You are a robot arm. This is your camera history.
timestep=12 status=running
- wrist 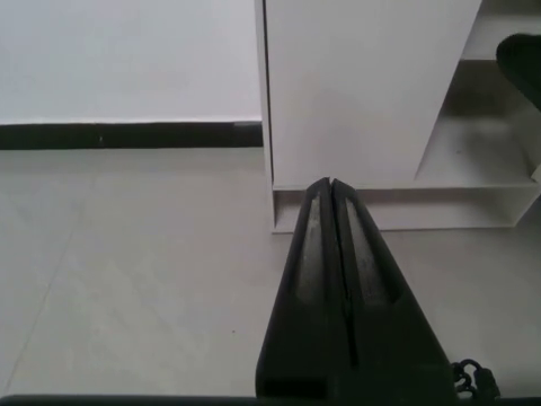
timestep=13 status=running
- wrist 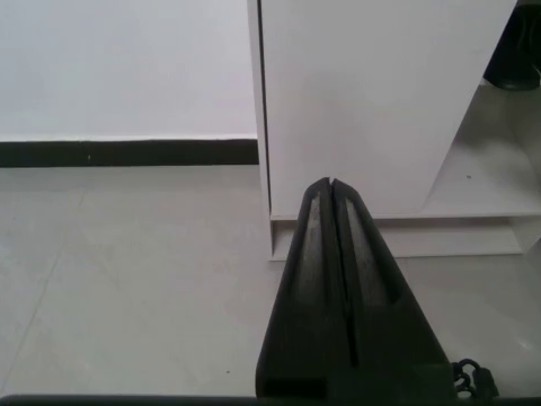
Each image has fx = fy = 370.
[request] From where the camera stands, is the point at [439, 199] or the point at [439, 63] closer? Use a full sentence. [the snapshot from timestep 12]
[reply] Checking the point at [439, 199] against the point at [439, 63], the one with less depth is the point at [439, 63].
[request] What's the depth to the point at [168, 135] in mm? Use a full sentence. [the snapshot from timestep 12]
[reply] Seen from the camera, the point at [168, 135] lies at a depth of 779 millimetres.
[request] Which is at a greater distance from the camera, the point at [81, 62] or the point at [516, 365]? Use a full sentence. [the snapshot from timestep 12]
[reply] Of the point at [81, 62] and the point at [516, 365], the one sitting further away is the point at [81, 62].
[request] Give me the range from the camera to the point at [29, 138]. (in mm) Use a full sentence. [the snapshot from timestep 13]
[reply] The point at [29, 138] lies at roughly 718 millimetres from the camera.
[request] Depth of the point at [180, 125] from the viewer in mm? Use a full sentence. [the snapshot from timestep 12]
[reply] From the look of it, the point at [180, 125] is 765 millimetres from the camera.
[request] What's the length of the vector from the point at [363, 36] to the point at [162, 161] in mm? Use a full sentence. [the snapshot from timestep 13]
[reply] Going straight from the point at [363, 36] to the point at [162, 161] covers 519 millimetres.
